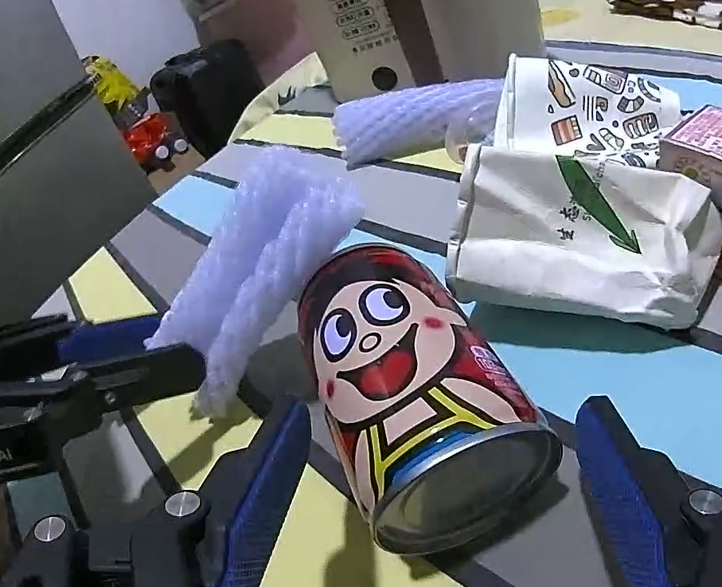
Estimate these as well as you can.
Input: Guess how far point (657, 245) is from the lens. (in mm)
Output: 130
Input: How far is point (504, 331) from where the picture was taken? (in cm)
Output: 17.0
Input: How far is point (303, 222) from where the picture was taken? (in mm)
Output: 153
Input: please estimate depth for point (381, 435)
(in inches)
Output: 4.2
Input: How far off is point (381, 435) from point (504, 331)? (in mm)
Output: 80
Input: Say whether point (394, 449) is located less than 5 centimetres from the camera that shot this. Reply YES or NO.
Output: NO
